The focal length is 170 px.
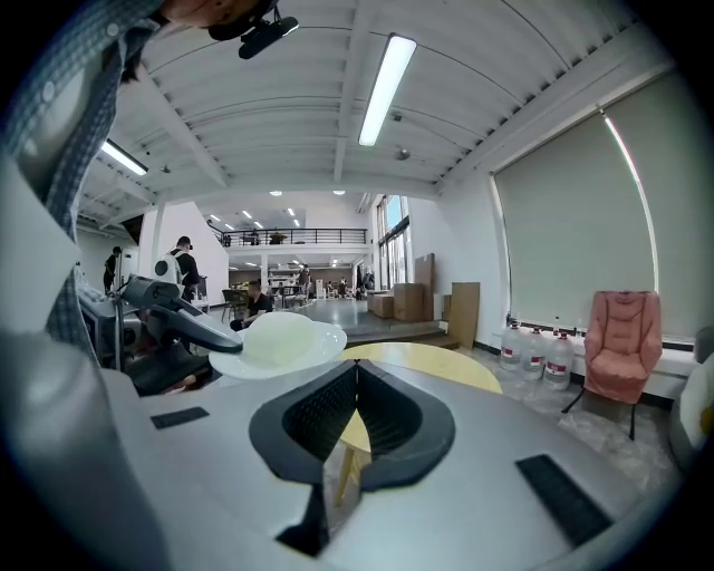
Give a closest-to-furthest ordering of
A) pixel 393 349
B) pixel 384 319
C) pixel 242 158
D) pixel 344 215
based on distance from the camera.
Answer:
pixel 393 349 → pixel 242 158 → pixel 384 319 → pixel 344 215

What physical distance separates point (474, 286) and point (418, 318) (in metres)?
1.177

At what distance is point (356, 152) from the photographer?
207.1 cm

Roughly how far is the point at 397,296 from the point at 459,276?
1172 millimetres

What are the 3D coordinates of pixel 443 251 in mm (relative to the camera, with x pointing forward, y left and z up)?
(2903, -1591, 523)

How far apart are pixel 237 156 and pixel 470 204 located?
350.4 cm

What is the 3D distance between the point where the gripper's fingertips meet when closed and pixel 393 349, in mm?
658

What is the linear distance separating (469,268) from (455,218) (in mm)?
887

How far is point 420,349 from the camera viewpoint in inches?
26.57

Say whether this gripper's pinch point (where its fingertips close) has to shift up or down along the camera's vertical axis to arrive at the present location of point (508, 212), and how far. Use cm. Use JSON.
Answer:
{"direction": "up", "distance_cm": 94.2}

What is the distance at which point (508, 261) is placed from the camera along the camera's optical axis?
176.9 cm

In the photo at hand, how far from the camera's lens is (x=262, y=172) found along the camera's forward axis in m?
2.273

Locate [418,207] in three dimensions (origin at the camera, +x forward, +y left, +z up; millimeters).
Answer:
(3636, -1434, 1672)

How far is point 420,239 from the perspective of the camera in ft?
12.097

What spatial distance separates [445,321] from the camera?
2.732 meters

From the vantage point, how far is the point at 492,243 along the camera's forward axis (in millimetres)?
1859

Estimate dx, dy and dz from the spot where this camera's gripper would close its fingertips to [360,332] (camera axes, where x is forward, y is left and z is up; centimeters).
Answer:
(250.5, -6.5, -79.1)

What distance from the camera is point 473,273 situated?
2216 millimetres

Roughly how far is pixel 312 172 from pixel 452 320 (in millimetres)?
3364

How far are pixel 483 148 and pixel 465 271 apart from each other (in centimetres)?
180.3

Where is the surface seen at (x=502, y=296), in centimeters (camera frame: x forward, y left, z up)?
(174.9, -183.8, -20.7)

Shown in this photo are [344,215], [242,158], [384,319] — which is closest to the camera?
[242,158]

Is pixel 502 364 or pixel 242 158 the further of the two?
pixel 242 158

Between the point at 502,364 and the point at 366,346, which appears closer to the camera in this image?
the point at 366,346

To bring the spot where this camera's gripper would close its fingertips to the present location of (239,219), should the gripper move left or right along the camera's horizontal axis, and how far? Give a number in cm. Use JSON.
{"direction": "left", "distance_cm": 383.8}

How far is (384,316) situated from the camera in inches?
132.57

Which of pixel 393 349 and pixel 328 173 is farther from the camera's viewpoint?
pixel 328 173
